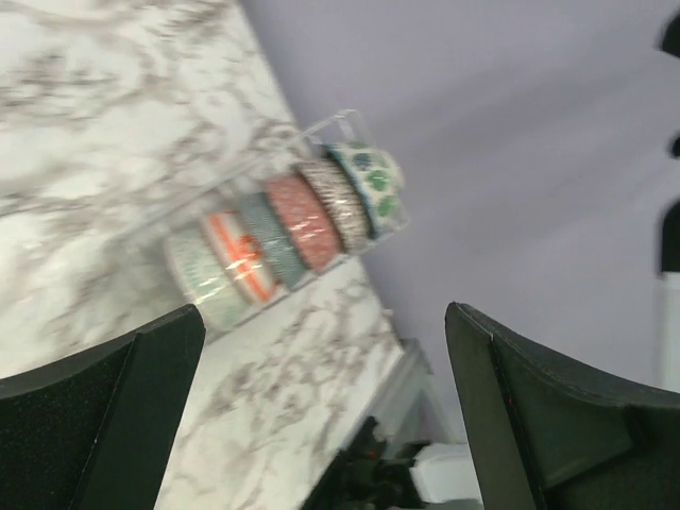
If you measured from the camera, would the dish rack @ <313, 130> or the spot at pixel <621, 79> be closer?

spot at pixel <621, 79>

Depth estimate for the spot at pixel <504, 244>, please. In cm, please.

66.3

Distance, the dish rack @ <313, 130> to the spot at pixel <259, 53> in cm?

14.6

